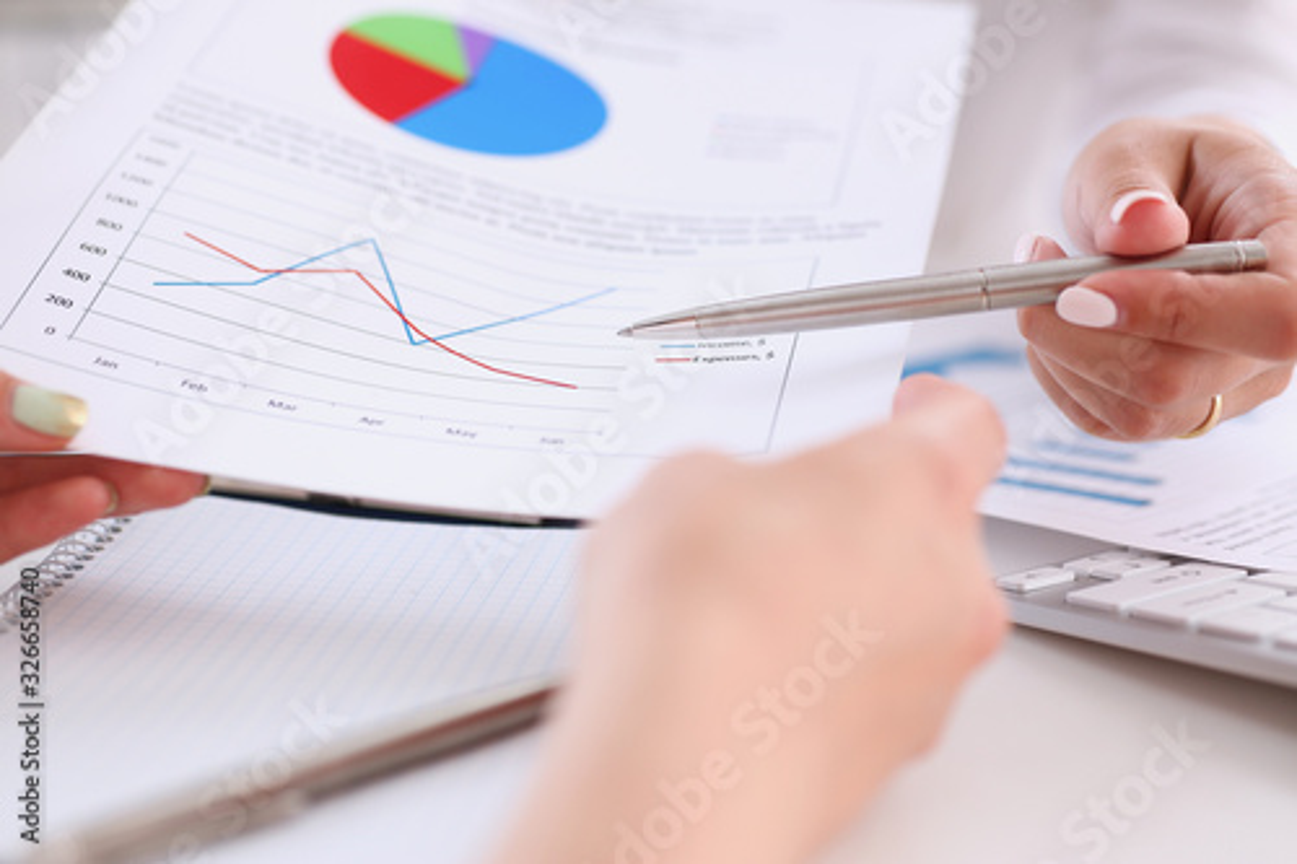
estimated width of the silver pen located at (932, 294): 0.008 meters
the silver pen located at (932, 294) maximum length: 0.135 meters
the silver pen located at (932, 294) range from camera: 0.360 meters
